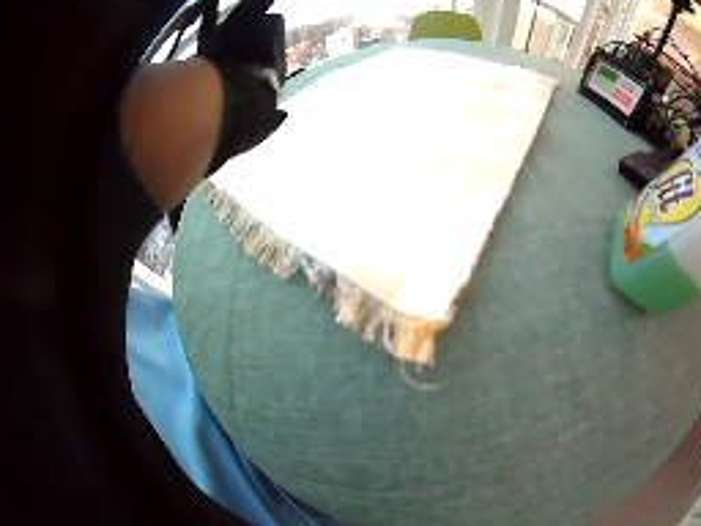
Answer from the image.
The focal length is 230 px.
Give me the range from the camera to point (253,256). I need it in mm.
174 millimetres
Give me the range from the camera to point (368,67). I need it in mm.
320 millimetres
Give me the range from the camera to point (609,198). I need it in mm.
86 millimetres
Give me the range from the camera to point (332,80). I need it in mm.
323 millimetres
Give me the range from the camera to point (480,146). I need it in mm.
143 millimetres
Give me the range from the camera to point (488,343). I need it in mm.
95 millimetres
